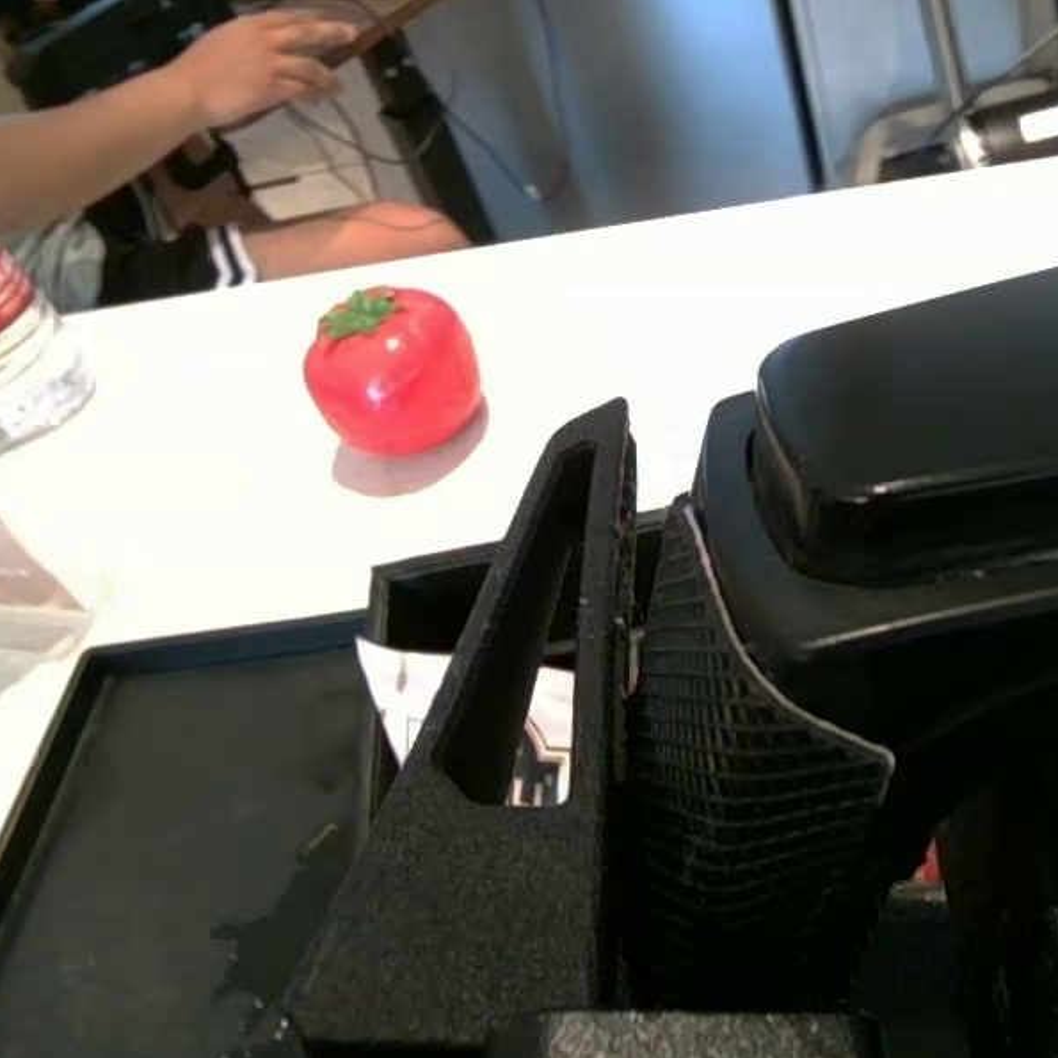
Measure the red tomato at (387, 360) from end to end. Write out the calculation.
Physical size ≈ 7.9 cm
Edges: (354, 292), (431, 447)
Size in pixels = √((431 − 354)² + (447 − 292)²) = 173 px
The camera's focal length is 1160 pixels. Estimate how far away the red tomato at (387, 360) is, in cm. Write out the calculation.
Distance = focal length × physical size ÷ size in pixels = 1160 × 7.9 ÷ 173 = 53.0 cm
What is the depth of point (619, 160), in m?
2.07
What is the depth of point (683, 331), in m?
0.54
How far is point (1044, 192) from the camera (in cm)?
53.0
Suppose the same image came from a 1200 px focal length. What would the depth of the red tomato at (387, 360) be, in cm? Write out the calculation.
Distance = focal length × physical size ÷ size in pixels = 1200 × 7.9 ÷ 173 = 54.8 cm
